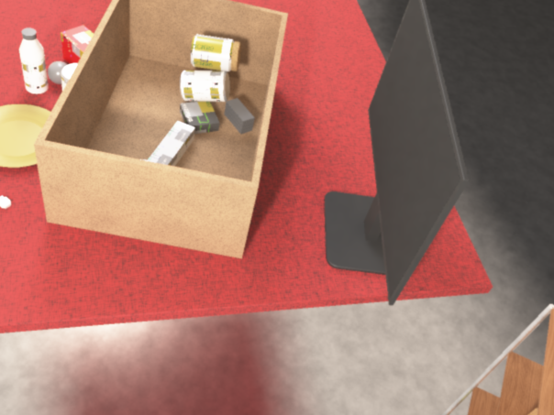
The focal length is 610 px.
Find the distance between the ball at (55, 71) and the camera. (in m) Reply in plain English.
It's 1.48 m away.

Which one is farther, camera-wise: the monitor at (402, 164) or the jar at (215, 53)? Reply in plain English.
the jar

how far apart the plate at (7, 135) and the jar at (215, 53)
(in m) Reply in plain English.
0.50 m

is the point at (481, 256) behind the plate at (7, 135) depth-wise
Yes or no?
yes

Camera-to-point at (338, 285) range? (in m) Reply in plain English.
About 1.27 m.

